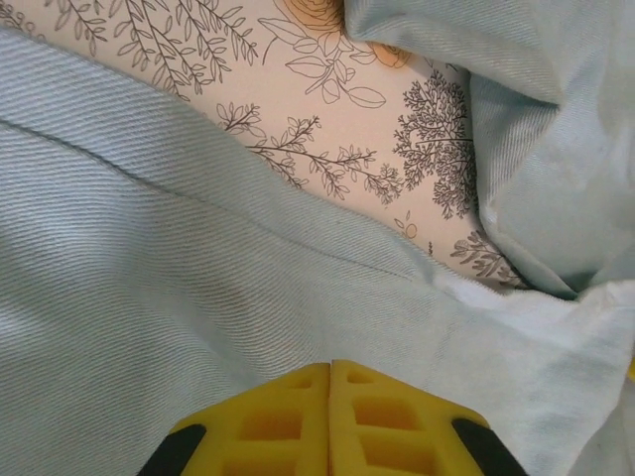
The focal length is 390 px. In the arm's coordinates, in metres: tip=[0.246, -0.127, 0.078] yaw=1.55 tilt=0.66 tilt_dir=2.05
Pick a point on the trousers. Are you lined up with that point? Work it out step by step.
Trousers: pixel (150, 288)
Spot straight below the gripper: (235, 311)
Offset right in the picture: about -0.028 m
Offset up in the picture: about 0.013 m
Picture right, in the arm's axes = (cos(yaw), sin(yaw)) = (cos(1.55), sin(1.55)) = (0.021, 1.000)
Picture up, in the arm's axes = (-sin(yaw), cos(yaw)) = (-1.000, 0.021)
Move = offset right * picture right + offset up * picture up = -0.028 * (0.021, 1.000) + 0.013 * (-1.000, 0.021) = (-0.014, -0.028) m
Target = tip + move = (0.246, -0.127) + (-0.014, -0.028) = (0.232, -0.155) m
Length of the move = sqrt((-0.014)^2 + (-0.028)^2) = 0.031 m
Lined up (within 0.02 m)? 0.031 >= 0.02, so no
